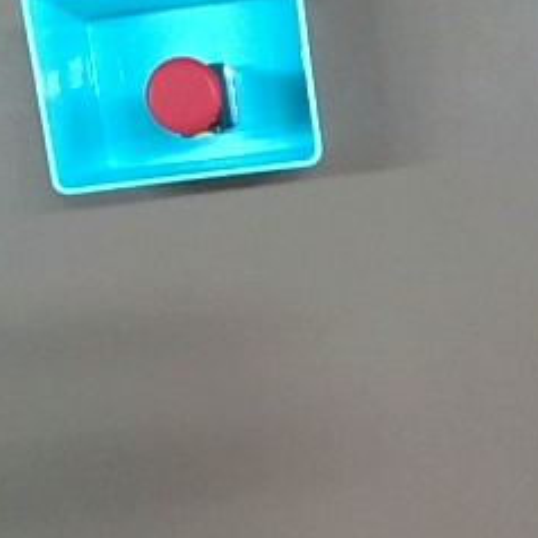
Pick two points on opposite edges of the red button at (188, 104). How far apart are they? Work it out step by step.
Physical size ≈ 3.9 cm
Edges: (188, 57), (188, 136)
Size in pixels = 136 - 57 = 79 px
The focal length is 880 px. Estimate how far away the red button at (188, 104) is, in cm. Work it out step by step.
Depth = focal length × physical size / size in pixels = 880 × 3.9 / 79 = 43.4 cm
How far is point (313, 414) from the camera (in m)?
0.550
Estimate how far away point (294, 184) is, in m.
0.526
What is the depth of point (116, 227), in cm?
53.3
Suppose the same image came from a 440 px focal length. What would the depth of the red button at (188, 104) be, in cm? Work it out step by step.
Depth = focal length × physical size / size in pixels = 440 × 3.9 / 79 = 21.7 cm
